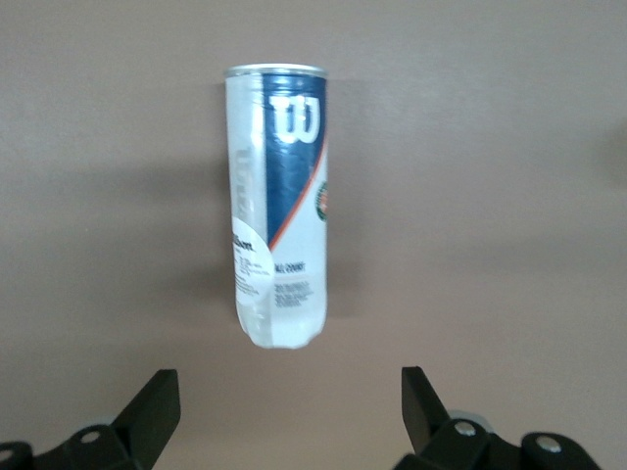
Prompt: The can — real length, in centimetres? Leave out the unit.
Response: 19.5

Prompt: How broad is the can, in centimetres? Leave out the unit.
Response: 6.8

